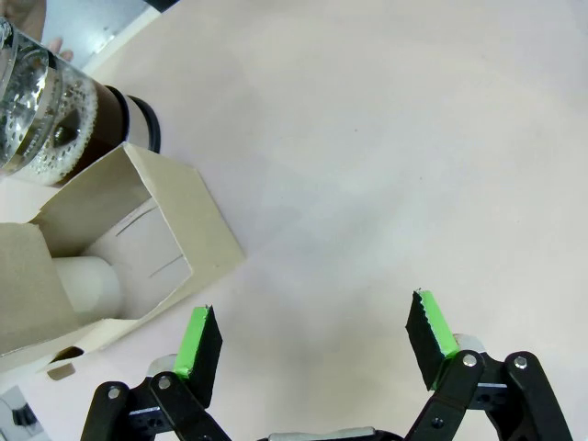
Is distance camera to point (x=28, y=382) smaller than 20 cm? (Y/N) N
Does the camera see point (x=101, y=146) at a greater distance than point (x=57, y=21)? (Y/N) N
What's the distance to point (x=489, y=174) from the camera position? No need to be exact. 22 cm
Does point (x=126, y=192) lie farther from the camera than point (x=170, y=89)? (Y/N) N
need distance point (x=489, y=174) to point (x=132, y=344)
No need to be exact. 33 cm
